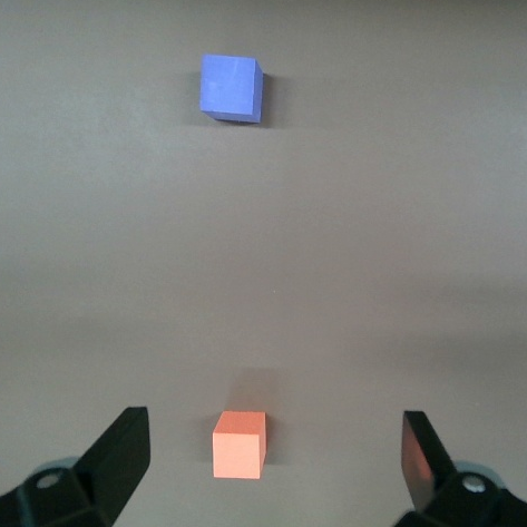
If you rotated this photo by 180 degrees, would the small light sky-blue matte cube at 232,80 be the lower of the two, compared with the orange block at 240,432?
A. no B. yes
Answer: B
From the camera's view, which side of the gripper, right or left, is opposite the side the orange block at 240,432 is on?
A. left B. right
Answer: B
